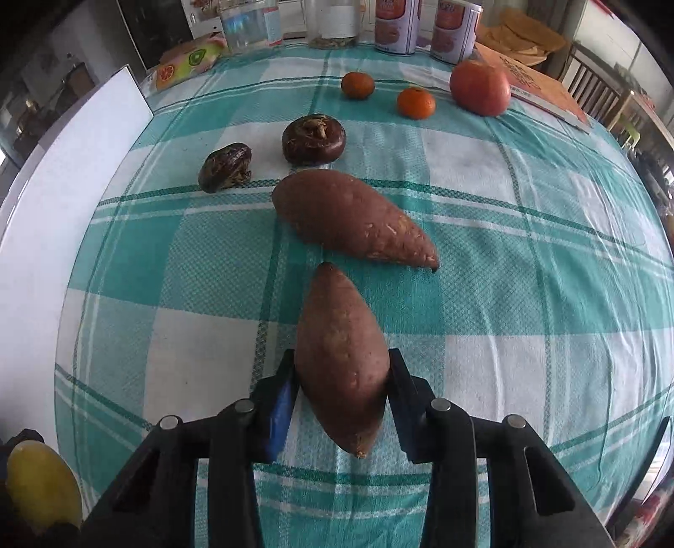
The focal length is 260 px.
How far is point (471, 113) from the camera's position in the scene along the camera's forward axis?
19.9 centimetres

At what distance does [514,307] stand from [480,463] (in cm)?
9.5

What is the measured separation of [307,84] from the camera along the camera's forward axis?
21.7cm

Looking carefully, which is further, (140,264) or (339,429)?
(140,264)

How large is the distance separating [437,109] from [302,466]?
0.305 meters

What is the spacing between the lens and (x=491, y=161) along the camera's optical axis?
17.4cm

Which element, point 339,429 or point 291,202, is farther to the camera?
point 291,202

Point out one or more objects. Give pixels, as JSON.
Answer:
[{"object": "big red-orange fruit", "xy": [479, 85]}]

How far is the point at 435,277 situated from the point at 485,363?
0.188ft

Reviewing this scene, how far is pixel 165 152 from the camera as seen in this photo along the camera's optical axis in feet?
0.629

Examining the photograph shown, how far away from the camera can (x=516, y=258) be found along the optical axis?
14.5 cm

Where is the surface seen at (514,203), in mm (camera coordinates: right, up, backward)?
(134, 67, -160)

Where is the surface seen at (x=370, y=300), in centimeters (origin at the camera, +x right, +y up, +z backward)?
(1.6, -0.6, -13.8)

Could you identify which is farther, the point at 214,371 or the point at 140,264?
the point at 140,264

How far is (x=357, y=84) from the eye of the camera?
18.5cm

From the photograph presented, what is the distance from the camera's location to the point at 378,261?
0.145 meters

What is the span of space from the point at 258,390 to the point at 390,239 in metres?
0.090

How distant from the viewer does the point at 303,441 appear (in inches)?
4.46
